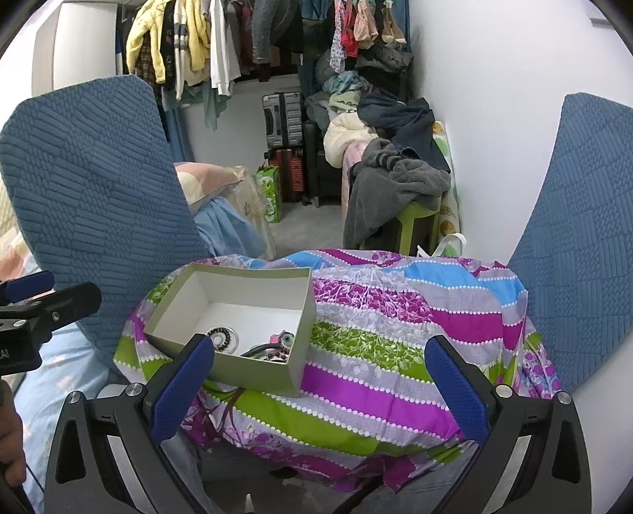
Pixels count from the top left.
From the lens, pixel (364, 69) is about 1.28 m away.
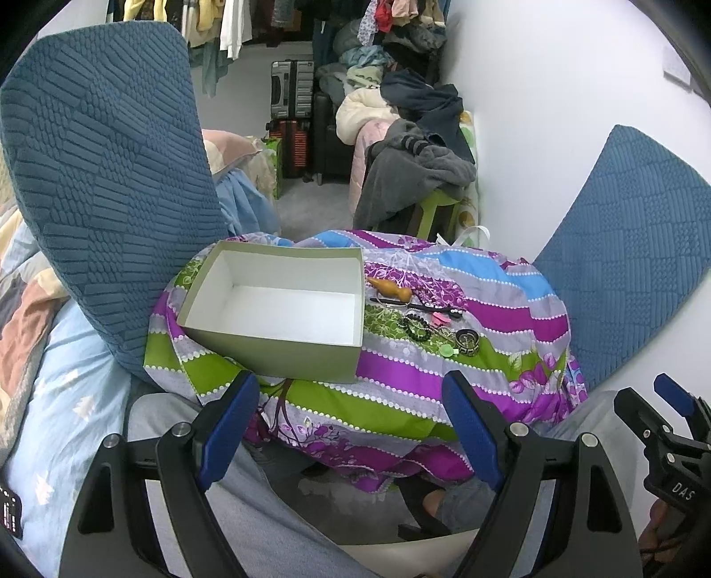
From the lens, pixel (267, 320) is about 0.45 m away.
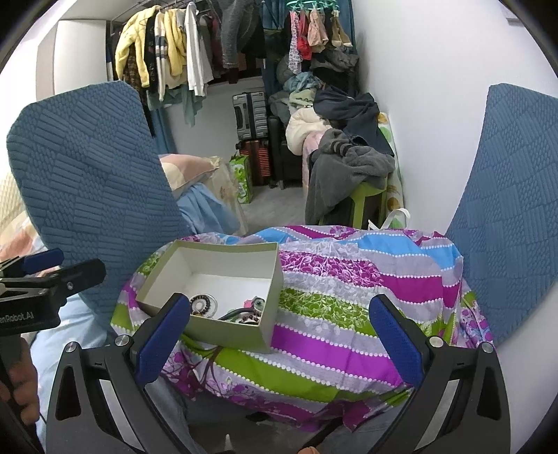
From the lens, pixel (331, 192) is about 0.87 m away.
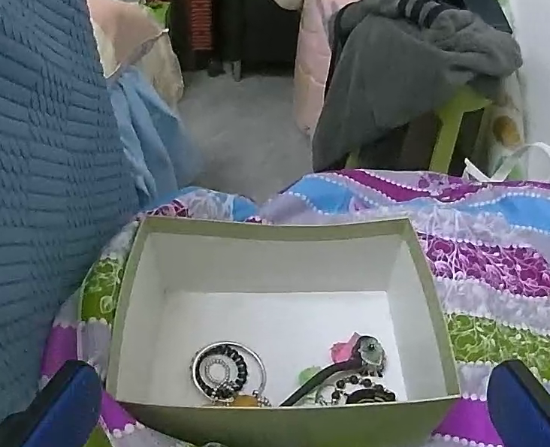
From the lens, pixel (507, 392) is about 0.10 m away.
